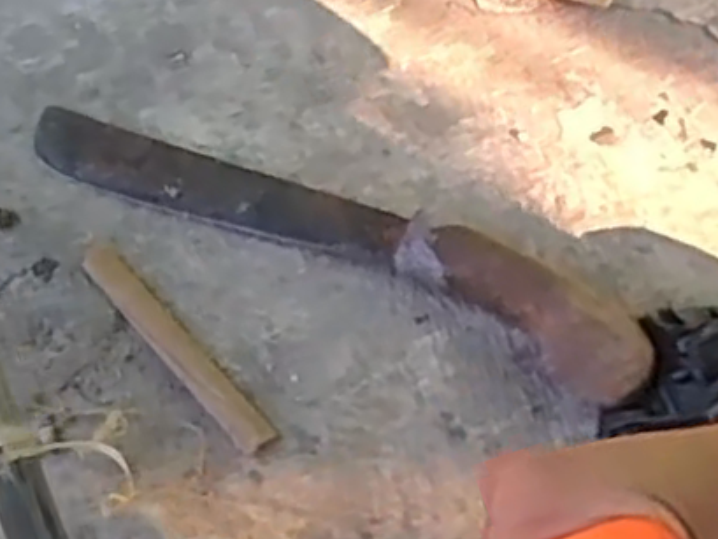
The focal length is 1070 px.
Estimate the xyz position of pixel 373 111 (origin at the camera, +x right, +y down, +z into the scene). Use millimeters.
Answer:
(9, -107, 725)

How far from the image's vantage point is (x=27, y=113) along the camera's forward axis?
27.76 inches

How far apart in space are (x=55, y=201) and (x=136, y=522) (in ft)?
0.73

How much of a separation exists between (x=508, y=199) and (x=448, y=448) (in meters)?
0.18

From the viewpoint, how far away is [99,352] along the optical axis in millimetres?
594

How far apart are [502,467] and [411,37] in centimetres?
47.0

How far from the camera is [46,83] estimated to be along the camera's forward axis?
2.377 ft

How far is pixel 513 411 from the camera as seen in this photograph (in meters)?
0.60

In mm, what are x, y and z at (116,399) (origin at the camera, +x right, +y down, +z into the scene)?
(-134, 72, 584)

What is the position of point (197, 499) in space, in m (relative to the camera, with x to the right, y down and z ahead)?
(-0.083, 0.117, 0.549)

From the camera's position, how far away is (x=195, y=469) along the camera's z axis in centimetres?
56.3

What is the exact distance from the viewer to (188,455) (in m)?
0.57

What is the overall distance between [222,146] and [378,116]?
108 millimetres

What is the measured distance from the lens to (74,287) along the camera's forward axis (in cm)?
61.5

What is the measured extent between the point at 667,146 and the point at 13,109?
0.44 meters

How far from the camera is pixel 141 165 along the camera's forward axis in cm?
67.2

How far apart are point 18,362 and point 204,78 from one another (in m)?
0.25

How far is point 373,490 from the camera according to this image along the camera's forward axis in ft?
1.86
